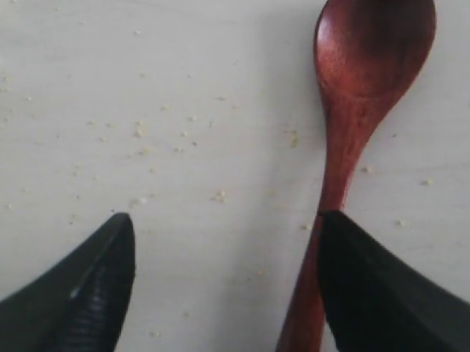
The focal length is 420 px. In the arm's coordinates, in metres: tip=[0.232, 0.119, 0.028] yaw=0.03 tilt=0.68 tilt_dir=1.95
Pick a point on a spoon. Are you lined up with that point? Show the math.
Spoon: at (376, 25)
Going straight down, the gripper lands at: (254, 243)
Gap right in the image ≈ 0.049 m
Gap up in the image ≈ 0.083 m
Image right, in the arm's axes = (cos(yaw), sin(yaw)) = (cos(0.03), sin(0.03)) = (1.000, 0.030)
Image up, in the arm's axes = (-sin(yaw), cos(yaw)) = (-0.030, 1.000)
Move = gap right × image right + gap up × image up = 0.049 × (1.000, 0.030) + 0.083 × (-0.030, 1.000) = (0.047, 0.084) m
Goal = tip + move = (0.232, 0.119) + (0.047, 0.084) = (0.279, 0.203) m
Distance to move = √(0.047² + 0.084²) = 0.096 m
Lined up (within 0.02 m)? 0.096 ≥ 0.02, so no
